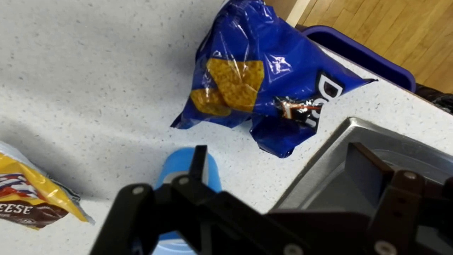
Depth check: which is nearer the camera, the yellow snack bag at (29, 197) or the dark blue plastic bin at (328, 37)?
yellow snack bag
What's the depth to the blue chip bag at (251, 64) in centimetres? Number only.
17.3
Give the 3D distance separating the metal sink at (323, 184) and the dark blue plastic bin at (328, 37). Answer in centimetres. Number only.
39.7
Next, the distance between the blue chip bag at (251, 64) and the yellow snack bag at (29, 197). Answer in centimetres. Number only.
25.0
